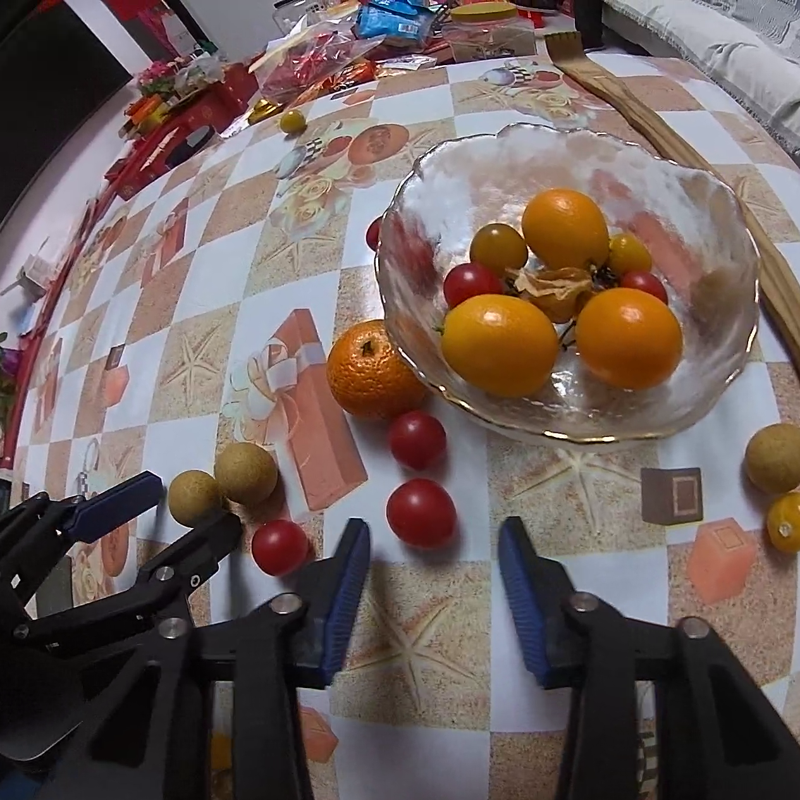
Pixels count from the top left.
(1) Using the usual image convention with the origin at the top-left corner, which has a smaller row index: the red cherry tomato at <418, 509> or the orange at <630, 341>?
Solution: the orange
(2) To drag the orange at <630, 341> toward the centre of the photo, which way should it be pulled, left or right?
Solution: left
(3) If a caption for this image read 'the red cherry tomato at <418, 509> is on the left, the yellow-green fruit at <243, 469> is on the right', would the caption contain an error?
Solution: yes
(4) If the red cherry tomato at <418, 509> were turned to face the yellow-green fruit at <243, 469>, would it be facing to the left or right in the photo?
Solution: left
